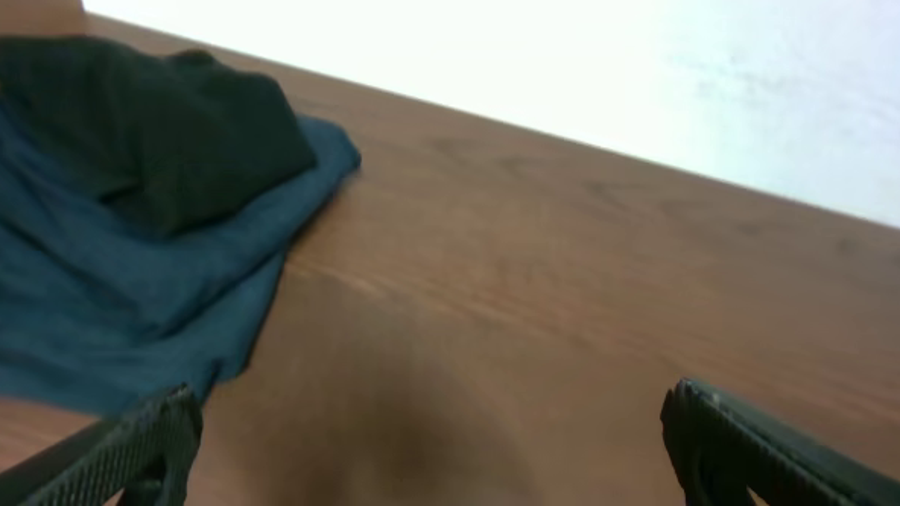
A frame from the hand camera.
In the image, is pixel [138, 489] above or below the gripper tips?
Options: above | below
below
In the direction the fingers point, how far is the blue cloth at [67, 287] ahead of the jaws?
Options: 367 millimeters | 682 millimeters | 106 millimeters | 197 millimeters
197 millimeters
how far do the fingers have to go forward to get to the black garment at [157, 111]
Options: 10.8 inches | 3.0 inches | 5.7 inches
10.8 inches
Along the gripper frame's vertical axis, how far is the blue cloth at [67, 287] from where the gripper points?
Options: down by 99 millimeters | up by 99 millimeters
down by 99 millimeters
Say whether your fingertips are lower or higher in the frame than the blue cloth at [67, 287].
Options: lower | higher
lower
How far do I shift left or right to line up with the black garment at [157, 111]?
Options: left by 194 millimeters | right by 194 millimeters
left by 194 millimeters
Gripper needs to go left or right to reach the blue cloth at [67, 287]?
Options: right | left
left
